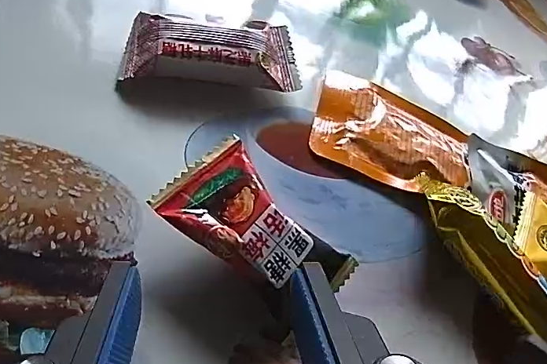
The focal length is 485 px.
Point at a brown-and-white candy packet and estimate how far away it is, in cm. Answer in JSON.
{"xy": [208, 54], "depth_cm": 18.5}
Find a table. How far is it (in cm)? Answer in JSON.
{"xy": [26, 36], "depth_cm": 18.6}
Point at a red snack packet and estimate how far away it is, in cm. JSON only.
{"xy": [243, 212], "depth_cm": 14.3}
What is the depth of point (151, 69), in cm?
18.5
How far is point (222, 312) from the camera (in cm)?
14.6
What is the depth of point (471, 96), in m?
0.247
